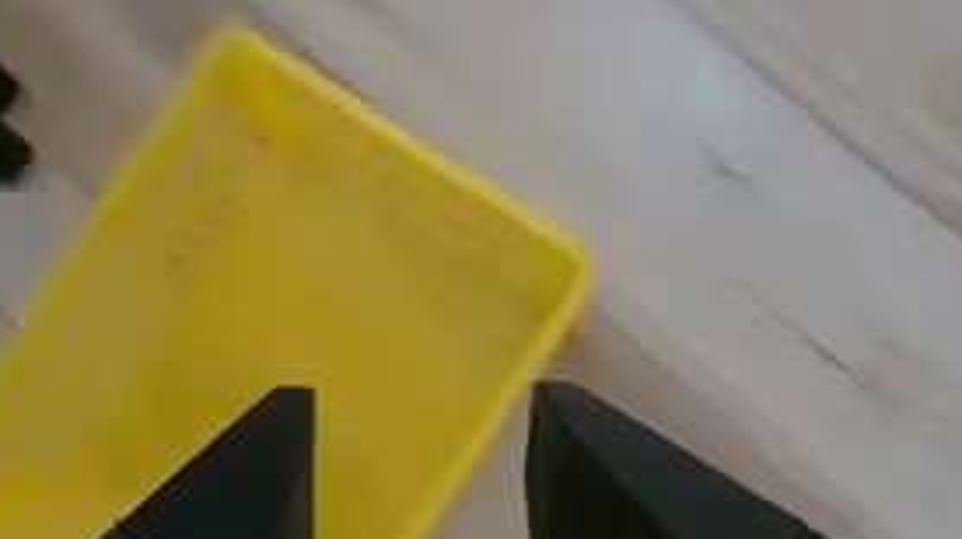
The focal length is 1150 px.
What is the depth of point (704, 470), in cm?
8.7
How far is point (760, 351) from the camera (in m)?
0.302
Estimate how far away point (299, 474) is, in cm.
8.7
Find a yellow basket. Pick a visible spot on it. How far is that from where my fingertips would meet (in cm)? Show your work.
Where the fingertips would meet: at (426, 442), depth ~ 10.9 cm
Yellow basket: at (299, 253), depth ~ 32.8 cm
Forward = object depth - fingertip depth = 32.8 - 10.9 = 21.9 cm
Right of the fingertips ~ -1.5 cm
Down from the fingertips ~ -1.7 cm
Distance = sqrt(forward**2 + right**2 + down**2) = sqrt(21.9**2 + (-1.5)**2 + (-1.7)**2) = 22.0 cm
